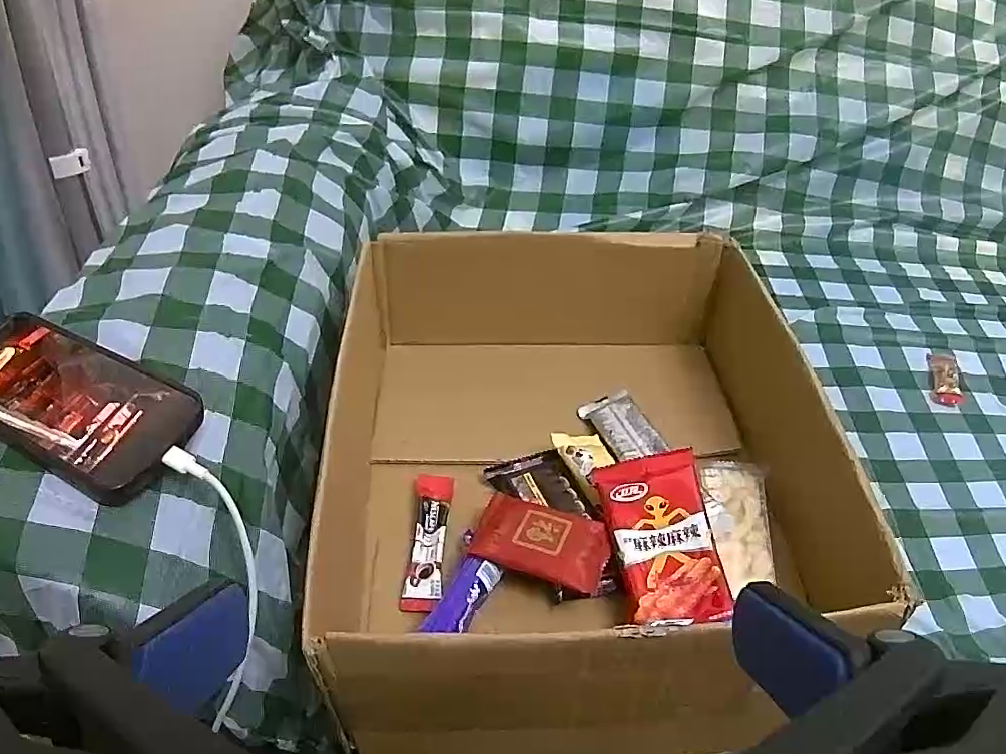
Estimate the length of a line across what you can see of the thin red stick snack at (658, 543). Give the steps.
Actual size ≈ 5.5 cm
Edge pixels: (619, 554), (711, 530)
Size in the image = √((711 − 619)² + (554 − 530)²) = 95 px
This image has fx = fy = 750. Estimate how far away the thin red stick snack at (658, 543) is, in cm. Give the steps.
Distance from the camera = focal length × actual size / size in the image = 750 × 5.5 / 95 = 43.4 cm
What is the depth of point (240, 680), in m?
0.33
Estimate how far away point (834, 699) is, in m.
0.08
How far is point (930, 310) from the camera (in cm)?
68.5
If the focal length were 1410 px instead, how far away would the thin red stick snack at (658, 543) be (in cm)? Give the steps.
Distance from the camera = focal length × actual size / size in the image = 1410 × 5.5 / 95 = 81.6 cm
